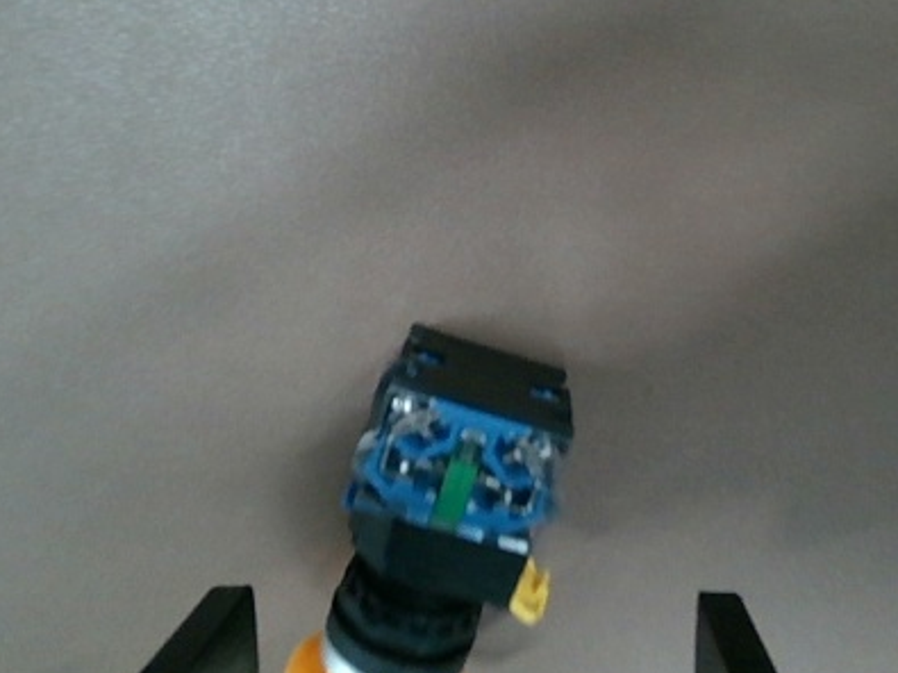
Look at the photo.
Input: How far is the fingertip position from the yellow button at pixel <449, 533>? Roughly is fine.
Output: ~1 in
